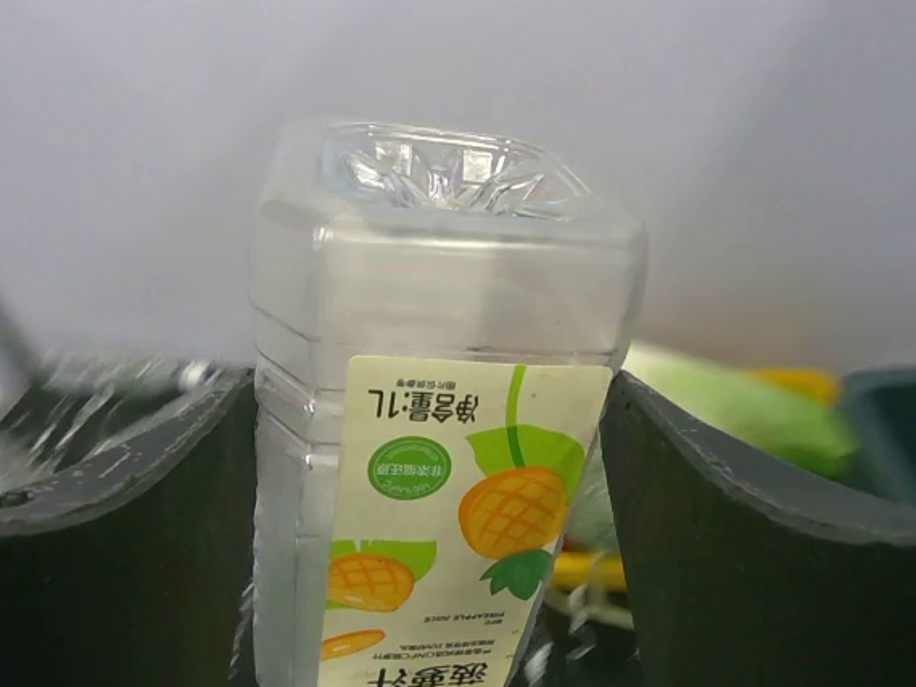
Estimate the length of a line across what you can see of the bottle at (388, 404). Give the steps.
Physical size ≈ 7.2 cm
Endpoints: (259, 404), (602, 404)
Size in pixels = 602 − 259 = 343 px
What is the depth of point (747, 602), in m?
0.075
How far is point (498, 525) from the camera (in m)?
0.138
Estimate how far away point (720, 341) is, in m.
0.733
